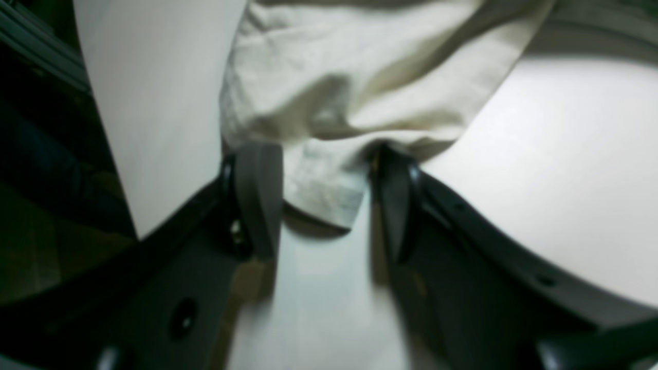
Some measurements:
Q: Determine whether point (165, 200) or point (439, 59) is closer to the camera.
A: Point (439, 59), by the look of it.
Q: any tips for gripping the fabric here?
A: pinch a fold, lift slowly
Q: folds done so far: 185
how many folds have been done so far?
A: 185 folds have been done so far.
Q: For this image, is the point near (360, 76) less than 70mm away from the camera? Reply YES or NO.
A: NO
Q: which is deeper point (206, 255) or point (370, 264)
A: Point (370, 264) lies farther out.
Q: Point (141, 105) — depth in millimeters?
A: Depth: 199mm.
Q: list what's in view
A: A cream-coloured cloth, a white tabletop and the black gripper fingers.
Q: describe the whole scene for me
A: A black two-fingered gripper is reaching down to a crumpled, cream-coloured cloth on a white surface. A fold of the cloth sits between the fingertips. The area past the surface's edge on the left is dark.
